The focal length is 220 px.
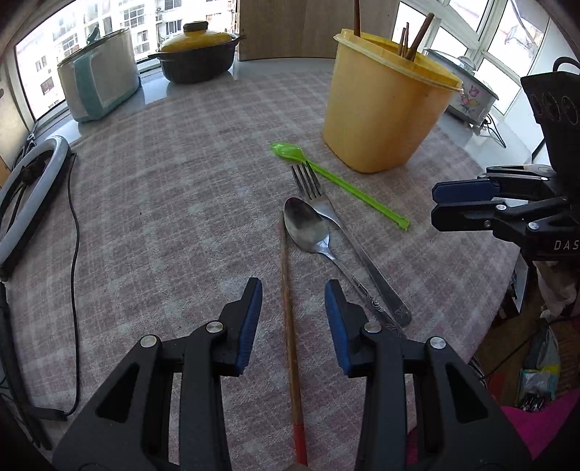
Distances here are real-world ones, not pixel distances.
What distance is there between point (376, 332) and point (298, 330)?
91 mm

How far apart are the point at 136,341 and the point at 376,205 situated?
25.2cm

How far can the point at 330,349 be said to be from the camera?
0.146 meters

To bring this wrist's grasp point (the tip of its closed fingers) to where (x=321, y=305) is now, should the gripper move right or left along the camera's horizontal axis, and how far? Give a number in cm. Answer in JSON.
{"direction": "right", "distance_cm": 2.4}

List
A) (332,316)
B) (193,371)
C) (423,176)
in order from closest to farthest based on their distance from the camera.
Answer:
(193,371)
(332,316)
(423,176)

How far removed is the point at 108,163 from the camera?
8.09 inches

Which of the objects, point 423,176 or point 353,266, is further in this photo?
point 423,176

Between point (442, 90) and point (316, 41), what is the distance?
498mm

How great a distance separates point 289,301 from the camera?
0.530 feet

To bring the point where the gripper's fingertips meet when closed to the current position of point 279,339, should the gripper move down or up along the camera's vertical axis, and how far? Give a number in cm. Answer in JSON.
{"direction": "down", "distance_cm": 4.4}

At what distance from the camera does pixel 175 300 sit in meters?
0.148

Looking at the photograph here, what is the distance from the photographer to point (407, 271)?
0.616ft

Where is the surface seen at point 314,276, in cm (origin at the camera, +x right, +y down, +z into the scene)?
(1.9, 3.8, 17.5)

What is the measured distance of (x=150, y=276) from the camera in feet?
0.502

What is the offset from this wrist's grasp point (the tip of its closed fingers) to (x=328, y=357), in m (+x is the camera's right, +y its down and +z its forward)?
(0.028, 0.059, 0.013)

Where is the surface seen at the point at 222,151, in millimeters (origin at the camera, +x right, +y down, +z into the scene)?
(-78, -87, 233)

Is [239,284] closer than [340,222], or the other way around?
[239,284]

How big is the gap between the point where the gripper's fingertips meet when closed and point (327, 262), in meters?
0.061

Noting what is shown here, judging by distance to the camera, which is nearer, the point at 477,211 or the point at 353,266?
the point at 477,211

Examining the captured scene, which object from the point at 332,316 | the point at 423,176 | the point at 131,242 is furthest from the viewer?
the point at 423,176

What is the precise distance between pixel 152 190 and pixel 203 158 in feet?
0.216

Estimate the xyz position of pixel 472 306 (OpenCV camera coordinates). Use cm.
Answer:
(20.1, 8.5, 17.4)

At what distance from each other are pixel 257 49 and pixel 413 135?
447 millimetres

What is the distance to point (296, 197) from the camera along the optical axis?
0.212 m

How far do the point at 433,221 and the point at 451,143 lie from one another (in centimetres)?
36.5

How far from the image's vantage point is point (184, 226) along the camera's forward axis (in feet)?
0.592

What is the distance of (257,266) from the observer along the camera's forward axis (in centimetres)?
17.3
